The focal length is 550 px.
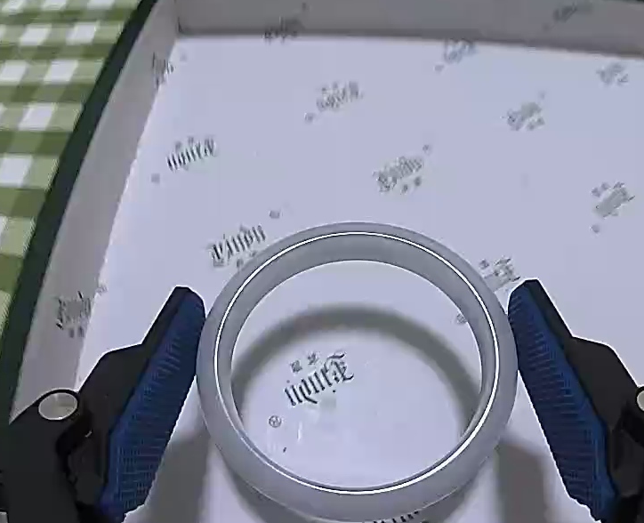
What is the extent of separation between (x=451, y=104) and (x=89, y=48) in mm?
163

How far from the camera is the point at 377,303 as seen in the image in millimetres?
157

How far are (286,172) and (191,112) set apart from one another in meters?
0.05

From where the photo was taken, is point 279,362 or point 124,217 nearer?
point 279,362

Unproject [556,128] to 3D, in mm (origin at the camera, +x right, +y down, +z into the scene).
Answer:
(90, -49, 191)

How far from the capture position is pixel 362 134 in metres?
0.19

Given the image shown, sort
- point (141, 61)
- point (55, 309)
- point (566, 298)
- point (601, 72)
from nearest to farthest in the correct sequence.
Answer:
point (55, 309) < point (566, 298) < point (141, 61) < point (601, 72)

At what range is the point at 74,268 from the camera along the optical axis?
0.476 feet

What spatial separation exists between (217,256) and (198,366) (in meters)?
0.06

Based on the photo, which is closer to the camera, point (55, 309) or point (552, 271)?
point (55, 309)

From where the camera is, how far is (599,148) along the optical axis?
0.19 m

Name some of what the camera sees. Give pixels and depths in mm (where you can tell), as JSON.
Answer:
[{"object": "dark green box", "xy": [44, 238], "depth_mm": 131}, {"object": "pale grey-white bangle", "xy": [356, 478]}]

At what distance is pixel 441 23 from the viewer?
0.21m

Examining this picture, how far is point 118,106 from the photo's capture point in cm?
17.0

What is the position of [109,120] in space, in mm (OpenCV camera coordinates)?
(-70, -43, 164)

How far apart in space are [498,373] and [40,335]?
0.361ft

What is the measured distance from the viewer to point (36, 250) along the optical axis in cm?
12.9

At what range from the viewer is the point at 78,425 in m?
0.08
